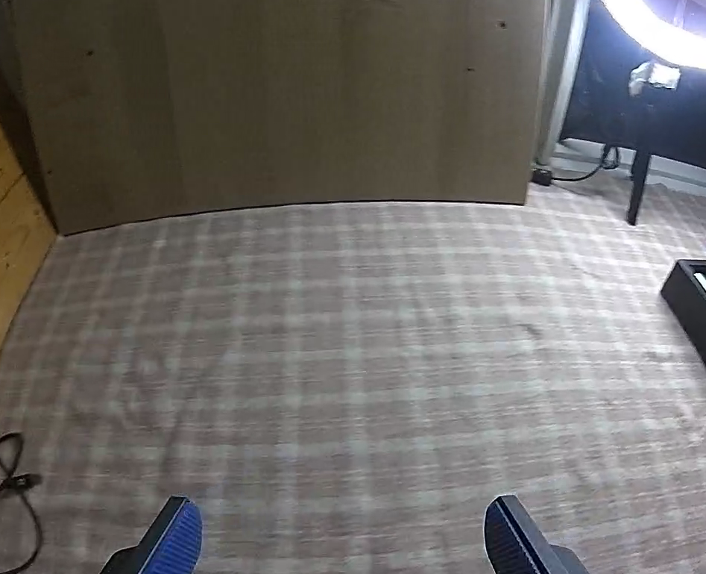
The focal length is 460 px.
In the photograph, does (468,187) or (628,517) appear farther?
(468,187)

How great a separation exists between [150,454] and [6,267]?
0.870ft

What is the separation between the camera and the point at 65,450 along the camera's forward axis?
0.272m

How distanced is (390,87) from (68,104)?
362 mm

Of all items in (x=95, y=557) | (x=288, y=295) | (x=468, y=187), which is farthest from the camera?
(x=468, y=187)

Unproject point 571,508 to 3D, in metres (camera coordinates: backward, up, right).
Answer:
(-0.246, -0.135, 0.142)

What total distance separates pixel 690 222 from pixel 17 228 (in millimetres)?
799

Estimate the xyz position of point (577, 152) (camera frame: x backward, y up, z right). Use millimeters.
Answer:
(-575, 200, 309)

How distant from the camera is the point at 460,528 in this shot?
0.241 meters

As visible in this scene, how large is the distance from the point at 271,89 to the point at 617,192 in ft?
1.423

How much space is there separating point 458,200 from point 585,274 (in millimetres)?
167

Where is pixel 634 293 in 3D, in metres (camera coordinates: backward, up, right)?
(-0.388, 0.005, 0.271)

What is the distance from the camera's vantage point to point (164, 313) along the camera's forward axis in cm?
36.5

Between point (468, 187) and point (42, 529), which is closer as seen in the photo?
point (42, 529)

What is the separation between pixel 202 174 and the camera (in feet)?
1.643

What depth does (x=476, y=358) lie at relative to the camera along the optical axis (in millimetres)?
331

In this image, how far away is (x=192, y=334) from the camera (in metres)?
0.347

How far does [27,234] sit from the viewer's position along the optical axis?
1.327 ft

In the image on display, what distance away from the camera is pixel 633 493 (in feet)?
0.820

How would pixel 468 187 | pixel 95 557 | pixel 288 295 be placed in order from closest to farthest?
pixel 95 557 < pixel 288 295 < pixel 468 187

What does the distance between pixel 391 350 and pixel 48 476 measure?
273 mm

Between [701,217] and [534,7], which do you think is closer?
[534,7]

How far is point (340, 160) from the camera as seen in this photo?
492 mm
